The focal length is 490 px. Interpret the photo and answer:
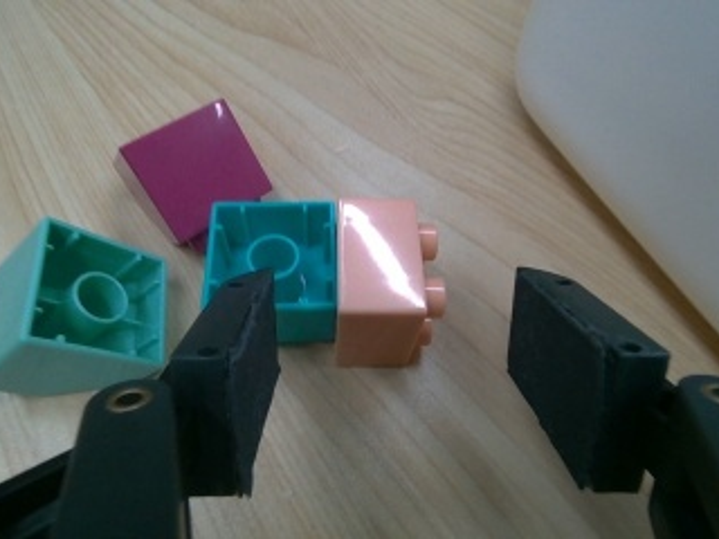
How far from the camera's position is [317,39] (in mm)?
201

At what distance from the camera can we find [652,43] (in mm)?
117

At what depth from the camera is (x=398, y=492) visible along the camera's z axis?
0.113m

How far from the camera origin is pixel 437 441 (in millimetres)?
120

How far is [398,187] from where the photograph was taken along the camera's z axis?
0.162 meters

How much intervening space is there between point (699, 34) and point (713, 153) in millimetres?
26

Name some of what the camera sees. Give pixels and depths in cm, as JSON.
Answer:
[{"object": "peach brick", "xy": [378, 279], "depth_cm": 10.7}, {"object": "white bin", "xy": [686, 144], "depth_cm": 11.8}, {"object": "teal brick", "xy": [306, 317], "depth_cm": 11.4}]

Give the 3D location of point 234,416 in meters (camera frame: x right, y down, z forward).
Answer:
(-0.018, 0.021, 0.069)

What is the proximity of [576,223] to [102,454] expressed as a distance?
0.487 feet

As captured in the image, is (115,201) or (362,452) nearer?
(362,452)

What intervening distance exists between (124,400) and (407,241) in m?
0.068

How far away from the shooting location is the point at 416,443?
0.119 m

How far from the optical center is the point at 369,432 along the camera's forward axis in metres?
0.120

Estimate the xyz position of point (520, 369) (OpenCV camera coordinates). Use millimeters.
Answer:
(31, 20, 96)

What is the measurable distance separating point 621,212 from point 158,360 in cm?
13.5

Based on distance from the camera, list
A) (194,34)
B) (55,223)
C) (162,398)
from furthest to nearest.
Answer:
(194,34), (55,223), (162,398)

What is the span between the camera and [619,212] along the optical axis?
147 mm

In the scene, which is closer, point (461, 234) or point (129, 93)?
point (461, 234)
